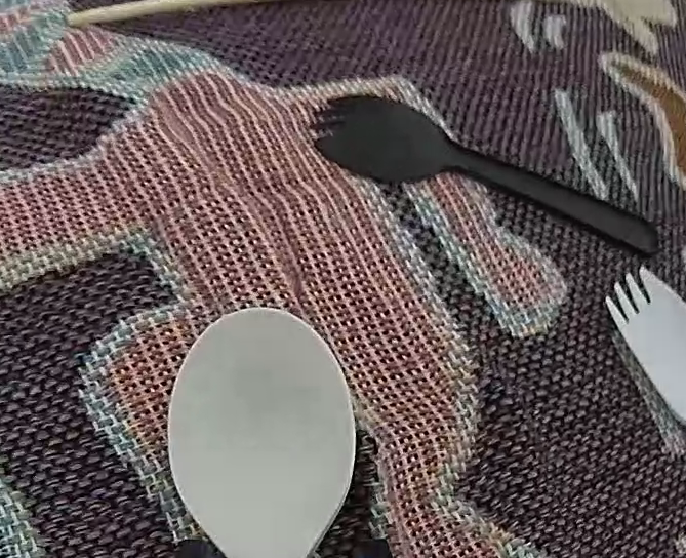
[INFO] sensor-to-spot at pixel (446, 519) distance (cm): 13
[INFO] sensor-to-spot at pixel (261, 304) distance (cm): 14
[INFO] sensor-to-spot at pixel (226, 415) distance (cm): 12
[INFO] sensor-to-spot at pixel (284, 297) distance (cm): 14
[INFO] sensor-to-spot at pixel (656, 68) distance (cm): 23
